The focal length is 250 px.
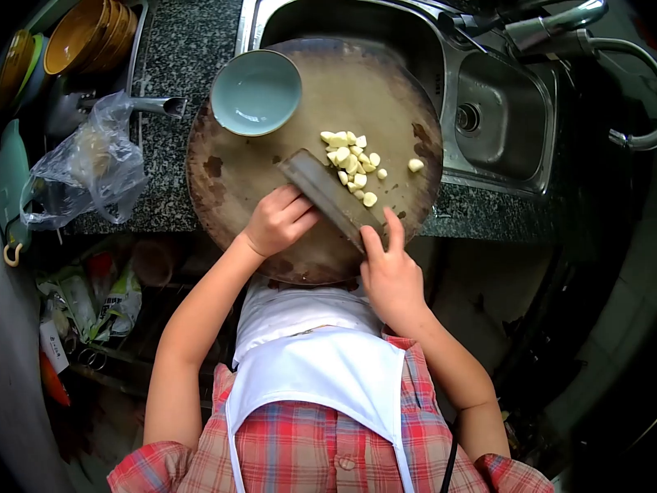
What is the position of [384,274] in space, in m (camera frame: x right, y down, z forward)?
(0.067, 0.034, 0.302)

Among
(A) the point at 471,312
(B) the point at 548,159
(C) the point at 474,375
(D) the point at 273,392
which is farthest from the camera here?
(A) the point at 471,312

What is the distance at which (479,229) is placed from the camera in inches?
18.27

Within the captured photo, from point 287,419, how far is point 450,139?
19.06 inches

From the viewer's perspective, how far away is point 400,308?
29.2 centimetres

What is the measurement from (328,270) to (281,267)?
0.255ft

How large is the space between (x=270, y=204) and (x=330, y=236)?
130mm

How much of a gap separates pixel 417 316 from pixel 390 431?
0.508 feet

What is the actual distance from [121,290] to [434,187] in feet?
3.935

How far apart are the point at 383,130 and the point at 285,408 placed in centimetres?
36.5

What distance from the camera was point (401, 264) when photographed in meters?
0.301

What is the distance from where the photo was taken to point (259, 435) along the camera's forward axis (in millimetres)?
155

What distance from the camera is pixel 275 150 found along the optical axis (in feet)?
1.118

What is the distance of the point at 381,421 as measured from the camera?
0.168 metres

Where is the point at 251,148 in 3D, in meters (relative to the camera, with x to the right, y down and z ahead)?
(-0.111, -0.141, 0.335)

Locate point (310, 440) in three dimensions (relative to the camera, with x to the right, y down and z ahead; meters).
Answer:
(-0.015, 0.151, 0.155)

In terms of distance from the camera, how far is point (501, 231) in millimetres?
473

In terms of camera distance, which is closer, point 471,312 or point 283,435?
point 283,435

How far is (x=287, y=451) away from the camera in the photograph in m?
0.142

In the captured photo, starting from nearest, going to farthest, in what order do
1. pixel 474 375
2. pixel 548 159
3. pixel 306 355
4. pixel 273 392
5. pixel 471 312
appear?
1. pixel 273 392
2. pixel 306 355
3. pixel 474 375
4. pixel 548 159
5. pixel 471 312

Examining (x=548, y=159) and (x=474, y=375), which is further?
(x=548, y=159)

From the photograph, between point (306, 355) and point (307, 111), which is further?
point (307, 111)

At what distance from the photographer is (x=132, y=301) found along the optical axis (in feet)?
2.674
